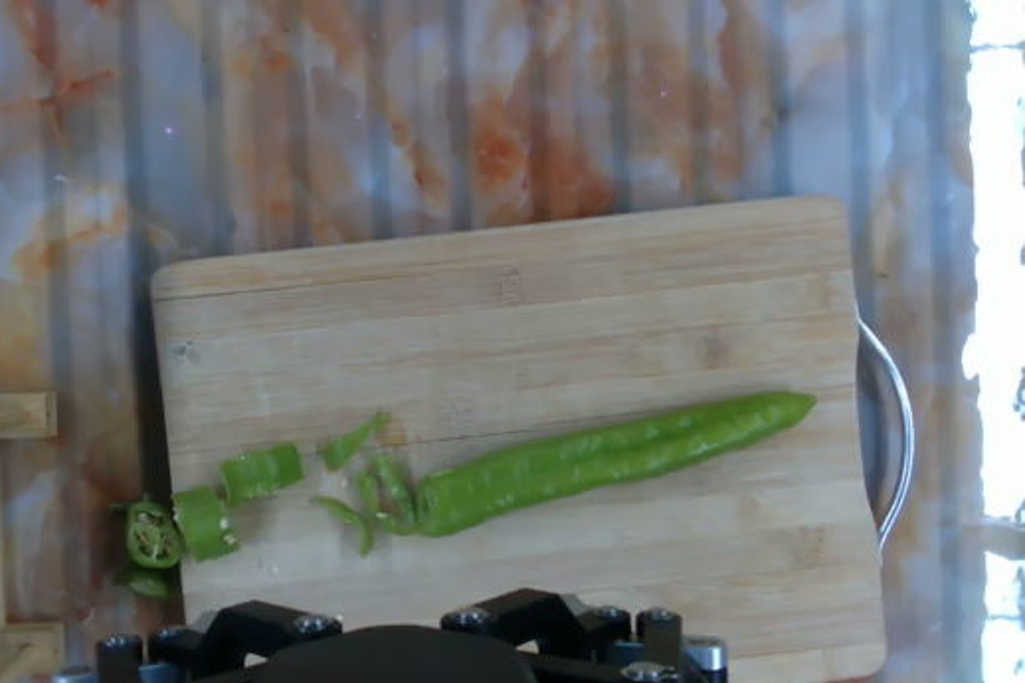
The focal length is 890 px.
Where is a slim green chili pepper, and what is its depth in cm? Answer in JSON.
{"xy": [521, 476], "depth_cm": 40.8}
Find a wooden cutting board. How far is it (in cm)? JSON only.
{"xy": [517, 335], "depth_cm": 43.2}
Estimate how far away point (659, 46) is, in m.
0.449
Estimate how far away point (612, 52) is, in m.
0.448
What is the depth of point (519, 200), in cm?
44.8
